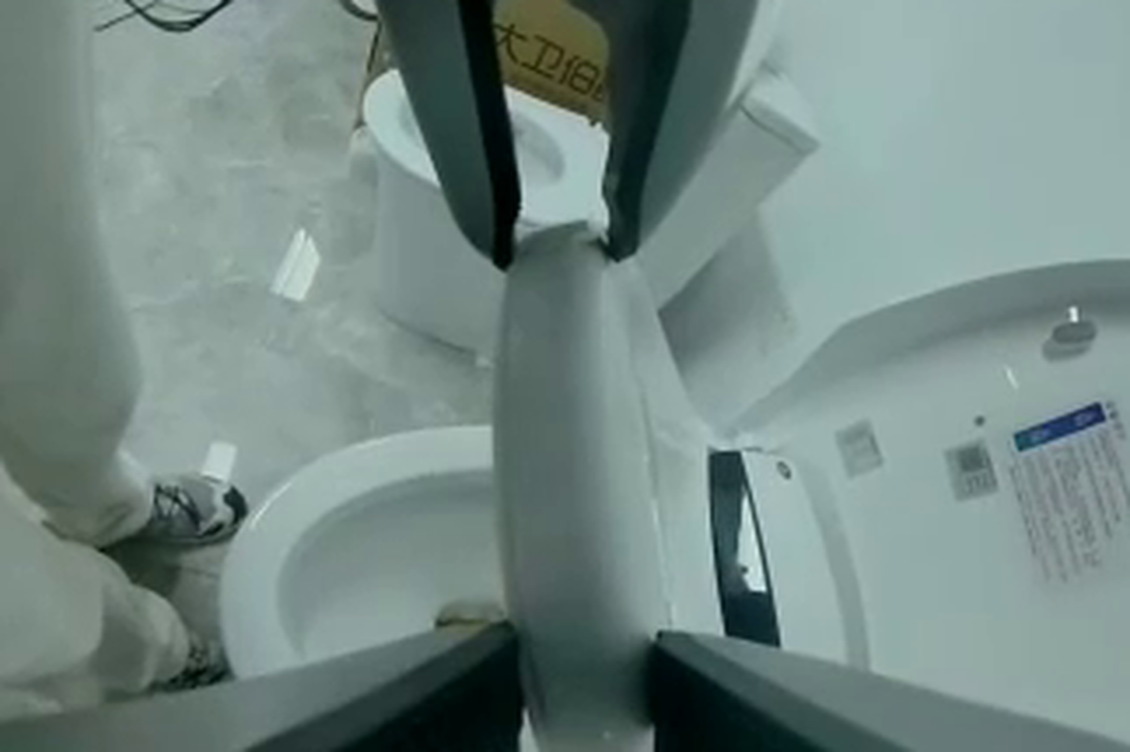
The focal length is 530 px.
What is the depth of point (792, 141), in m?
0.640
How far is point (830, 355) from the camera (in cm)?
50.0
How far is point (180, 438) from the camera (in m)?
0.722
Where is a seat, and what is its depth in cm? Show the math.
Location: (578, 431)
Endpoints: (506, 575), (663, 562)
Size in the image = √((663 − 506)² + (575 − 562)²) = 158 px
True size ≈ 3.5 cm
Depth = focal length × true size ÷ size in the image = 530 × 3.5 ÷ 158 = 11.7 cm
